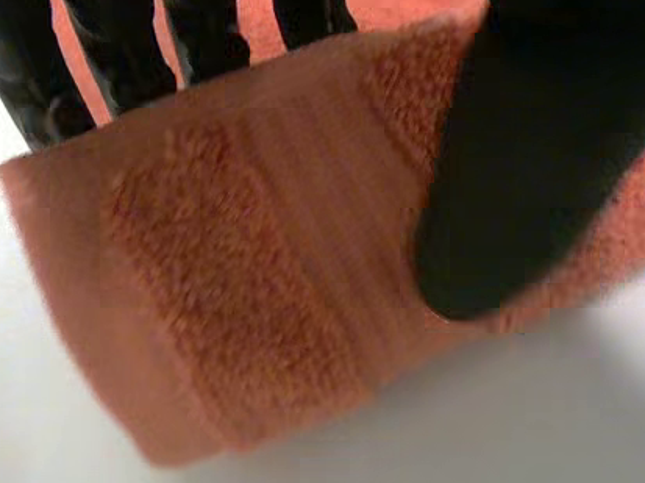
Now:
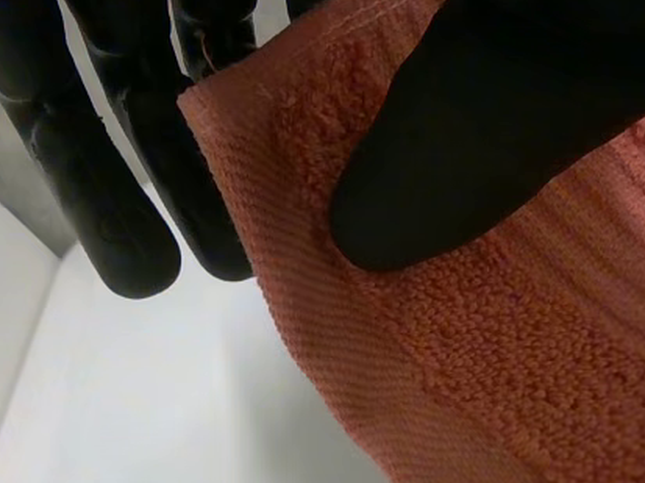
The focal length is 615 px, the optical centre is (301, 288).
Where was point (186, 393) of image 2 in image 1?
out of view
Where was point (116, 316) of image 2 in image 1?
out of view
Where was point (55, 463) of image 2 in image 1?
out of view
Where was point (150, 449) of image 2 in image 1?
out of view
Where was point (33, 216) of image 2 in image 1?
out of view
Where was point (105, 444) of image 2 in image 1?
out of view
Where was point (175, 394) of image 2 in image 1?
out of view
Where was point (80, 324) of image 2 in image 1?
out of view
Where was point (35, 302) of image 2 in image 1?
out of view
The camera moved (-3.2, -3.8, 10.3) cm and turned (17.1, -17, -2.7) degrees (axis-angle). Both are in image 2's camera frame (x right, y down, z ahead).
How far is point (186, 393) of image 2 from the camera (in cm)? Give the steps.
Match in image 1: out of view, so can't triangulate
Depth ≈ 27.9 cm
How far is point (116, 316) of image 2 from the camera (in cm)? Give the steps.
Match in image 1: out of view, so can't triangulate
Depth ≈ 39.6 cm
